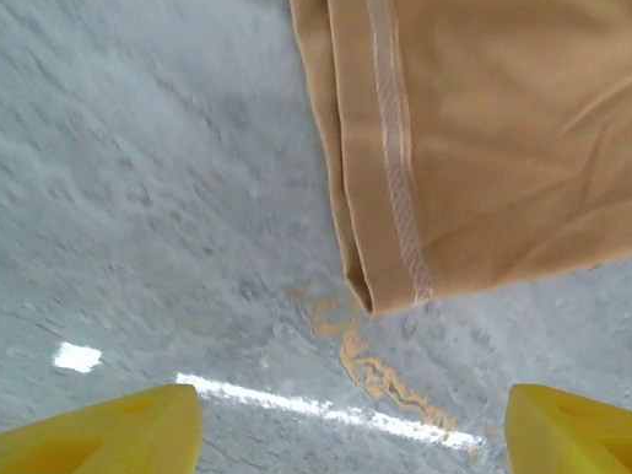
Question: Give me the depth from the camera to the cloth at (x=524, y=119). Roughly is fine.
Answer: 13 centimetres.

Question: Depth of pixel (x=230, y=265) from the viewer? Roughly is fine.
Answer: 13 centimetres.

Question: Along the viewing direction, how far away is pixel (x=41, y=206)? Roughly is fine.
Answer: 12 centimetres.

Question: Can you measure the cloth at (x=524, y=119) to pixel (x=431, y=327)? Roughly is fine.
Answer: 7 centimetres.

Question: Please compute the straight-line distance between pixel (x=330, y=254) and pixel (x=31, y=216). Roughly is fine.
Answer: 8 centimetres.

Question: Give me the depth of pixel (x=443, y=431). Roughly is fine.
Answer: 15 centimetres.

